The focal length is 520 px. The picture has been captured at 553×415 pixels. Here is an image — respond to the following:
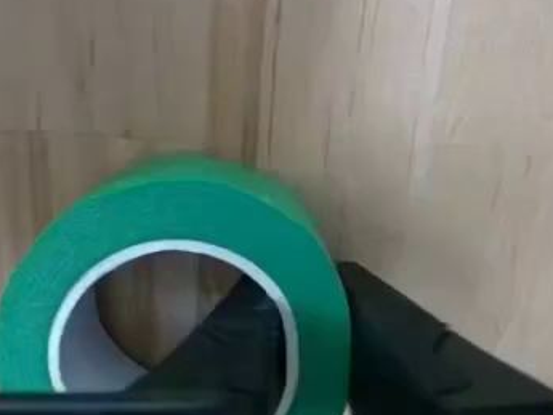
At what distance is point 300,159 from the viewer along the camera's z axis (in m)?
0.102

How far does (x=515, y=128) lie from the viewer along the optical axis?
0.102 meters

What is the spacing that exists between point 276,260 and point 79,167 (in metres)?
0.047

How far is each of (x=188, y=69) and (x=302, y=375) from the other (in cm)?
5.8

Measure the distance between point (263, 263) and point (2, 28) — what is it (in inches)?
2.55

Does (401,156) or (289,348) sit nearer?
(289,348)

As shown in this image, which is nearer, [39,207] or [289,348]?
[289,348]

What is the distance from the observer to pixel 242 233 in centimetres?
7.7

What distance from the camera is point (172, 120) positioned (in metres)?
0.098

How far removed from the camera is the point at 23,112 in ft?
0.316

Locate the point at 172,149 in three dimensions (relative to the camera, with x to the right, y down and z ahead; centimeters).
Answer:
(-2.0, -1.1, 10.0)

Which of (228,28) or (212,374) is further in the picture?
(228,28)

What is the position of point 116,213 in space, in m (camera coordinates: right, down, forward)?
(-0.024, 0.001, 0.075)

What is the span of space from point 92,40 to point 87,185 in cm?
2.7

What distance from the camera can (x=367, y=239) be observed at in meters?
0.107

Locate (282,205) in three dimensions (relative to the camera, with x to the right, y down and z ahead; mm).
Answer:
(1, 0, 82)

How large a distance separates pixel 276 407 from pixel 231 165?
42mm

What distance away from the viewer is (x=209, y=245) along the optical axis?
0.251ft

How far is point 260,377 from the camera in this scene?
0.063 m

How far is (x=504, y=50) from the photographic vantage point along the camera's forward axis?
9.8 cm
